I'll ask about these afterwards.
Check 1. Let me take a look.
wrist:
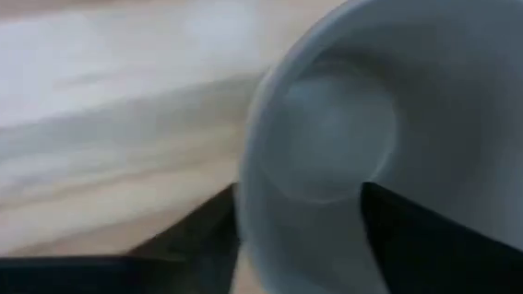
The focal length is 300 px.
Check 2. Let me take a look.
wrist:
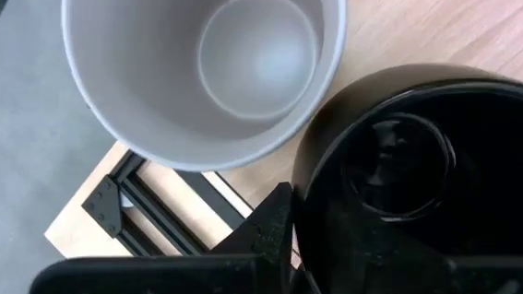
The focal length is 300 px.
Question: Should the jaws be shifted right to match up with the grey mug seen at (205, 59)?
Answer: nope

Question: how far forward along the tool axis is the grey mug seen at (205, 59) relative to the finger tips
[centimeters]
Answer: 10.3

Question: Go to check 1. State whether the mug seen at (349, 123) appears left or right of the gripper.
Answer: right

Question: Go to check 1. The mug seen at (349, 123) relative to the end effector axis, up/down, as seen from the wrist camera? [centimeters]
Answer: 1.8 up

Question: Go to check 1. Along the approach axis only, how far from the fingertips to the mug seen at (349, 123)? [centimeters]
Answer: 3.4

